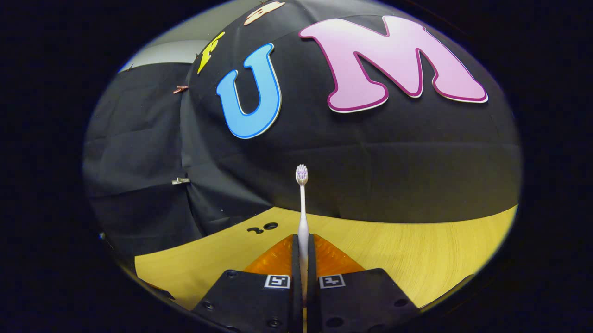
camera-to-spot at pixel (266, 192) distance - 0.59 m
true distance the spot at pixel (242, 134) to the spot at pixel (338, 207) - 0.41 m
camera range to the spot at pixel (283, 251) - 0.10 m
deeper object, the spot at pixel (338, 207) vs the spot at pixel (258, 178) - The spot at pixel (258, 178)
